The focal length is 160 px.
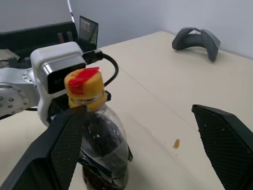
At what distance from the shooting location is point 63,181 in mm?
68

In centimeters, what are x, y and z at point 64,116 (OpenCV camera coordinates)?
(-3.0, 1.1, 7.8)

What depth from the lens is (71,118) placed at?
7.8 centimetres

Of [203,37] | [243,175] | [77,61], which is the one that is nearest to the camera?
[243,175]

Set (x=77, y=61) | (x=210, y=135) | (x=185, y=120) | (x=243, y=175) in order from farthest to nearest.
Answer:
(x=185, y=120) → (x=77, y=61) → (x=210, y=135) → (x=243, y=175)

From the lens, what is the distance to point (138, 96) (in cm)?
41.8

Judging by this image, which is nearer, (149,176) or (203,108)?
(203,108)

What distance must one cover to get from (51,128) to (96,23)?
0.873m

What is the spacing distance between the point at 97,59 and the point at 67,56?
0.044m

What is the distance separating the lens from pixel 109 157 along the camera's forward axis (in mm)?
138

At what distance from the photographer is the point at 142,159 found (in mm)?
273

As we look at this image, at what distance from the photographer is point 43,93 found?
0.166 m

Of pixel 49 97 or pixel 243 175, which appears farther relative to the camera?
pixel 49 97

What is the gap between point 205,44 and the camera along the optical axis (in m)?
0.502

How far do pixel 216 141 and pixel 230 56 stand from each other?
0.601 meters

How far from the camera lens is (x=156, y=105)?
1.246ft

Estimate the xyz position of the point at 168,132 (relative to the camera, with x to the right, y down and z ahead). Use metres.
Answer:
(0.092, 0.075, 0.315)

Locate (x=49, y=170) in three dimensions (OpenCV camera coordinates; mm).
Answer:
(-28, 28, 59)

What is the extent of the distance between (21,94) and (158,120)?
259 millimetres

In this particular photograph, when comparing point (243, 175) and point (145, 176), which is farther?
point (145, 176)

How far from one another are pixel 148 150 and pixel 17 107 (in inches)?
8.85

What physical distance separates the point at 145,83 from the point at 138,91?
0.157 feet

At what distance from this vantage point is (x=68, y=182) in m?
0.072
